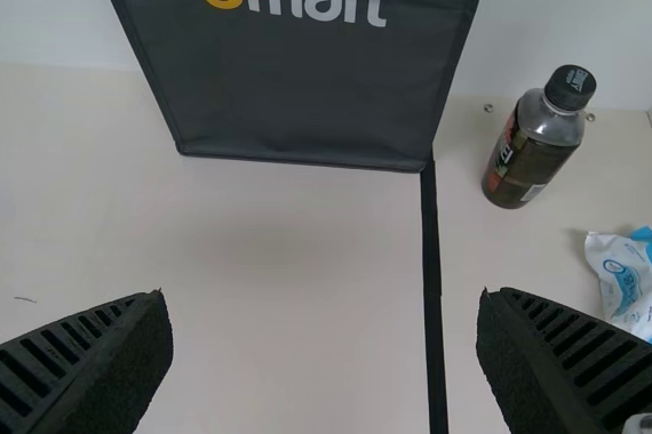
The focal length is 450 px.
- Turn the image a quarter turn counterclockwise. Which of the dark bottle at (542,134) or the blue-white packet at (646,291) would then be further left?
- The dark bottle.
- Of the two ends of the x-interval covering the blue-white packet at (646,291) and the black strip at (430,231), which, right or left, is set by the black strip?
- Left.
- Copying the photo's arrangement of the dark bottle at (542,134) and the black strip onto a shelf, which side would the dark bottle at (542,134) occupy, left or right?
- Right.
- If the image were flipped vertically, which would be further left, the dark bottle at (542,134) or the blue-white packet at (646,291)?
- The dark bottle.
